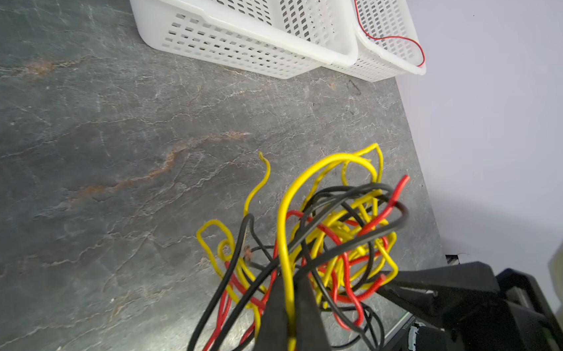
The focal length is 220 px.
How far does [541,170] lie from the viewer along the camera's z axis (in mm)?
461

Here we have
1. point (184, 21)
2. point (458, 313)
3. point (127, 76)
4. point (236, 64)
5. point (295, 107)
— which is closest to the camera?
point (458, 313)

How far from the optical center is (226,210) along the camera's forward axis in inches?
9.59

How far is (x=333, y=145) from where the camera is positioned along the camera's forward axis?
0.376 meters

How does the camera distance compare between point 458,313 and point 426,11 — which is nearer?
point 458,313

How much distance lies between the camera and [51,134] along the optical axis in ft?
0.570

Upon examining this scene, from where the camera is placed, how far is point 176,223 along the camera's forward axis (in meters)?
0.213

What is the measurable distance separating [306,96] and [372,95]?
0.738 feet

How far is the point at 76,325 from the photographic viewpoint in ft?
0.538

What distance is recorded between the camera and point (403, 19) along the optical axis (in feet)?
1.522

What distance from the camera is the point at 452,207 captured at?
588mm

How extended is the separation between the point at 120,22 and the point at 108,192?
15.9 cm

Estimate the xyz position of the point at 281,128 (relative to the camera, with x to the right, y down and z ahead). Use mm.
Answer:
(1, -63, 315)

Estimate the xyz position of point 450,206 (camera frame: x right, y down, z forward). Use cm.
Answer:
(45.1, 7.6, 59.1)

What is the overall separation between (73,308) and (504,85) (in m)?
0.783

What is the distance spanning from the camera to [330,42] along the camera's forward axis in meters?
0.291

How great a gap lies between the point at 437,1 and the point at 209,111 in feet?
2.282

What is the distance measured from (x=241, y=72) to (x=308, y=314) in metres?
0.286

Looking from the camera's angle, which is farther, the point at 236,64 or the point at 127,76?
the point at 236,64

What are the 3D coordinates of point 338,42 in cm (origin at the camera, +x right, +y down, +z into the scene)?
(7.5, -16.4, 28.3)

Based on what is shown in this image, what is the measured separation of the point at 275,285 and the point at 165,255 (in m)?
0.154

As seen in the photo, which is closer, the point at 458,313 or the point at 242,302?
the point at 242,302

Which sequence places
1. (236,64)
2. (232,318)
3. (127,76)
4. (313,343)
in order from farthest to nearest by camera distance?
(236,64) → (127,76) → (232,318) → (313,343)
